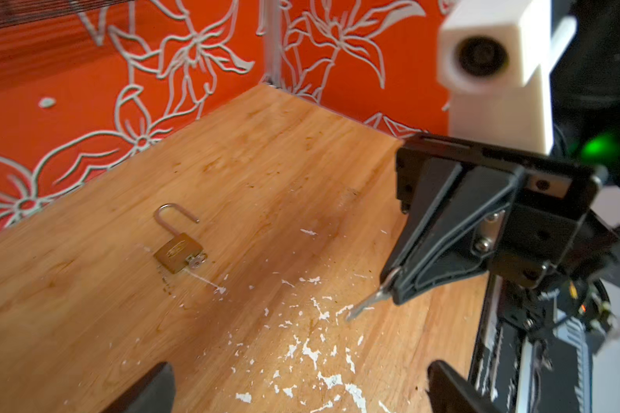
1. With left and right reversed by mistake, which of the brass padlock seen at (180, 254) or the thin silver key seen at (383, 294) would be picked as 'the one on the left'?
the thin silver key
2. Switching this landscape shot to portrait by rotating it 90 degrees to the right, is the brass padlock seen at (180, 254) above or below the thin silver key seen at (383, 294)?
above
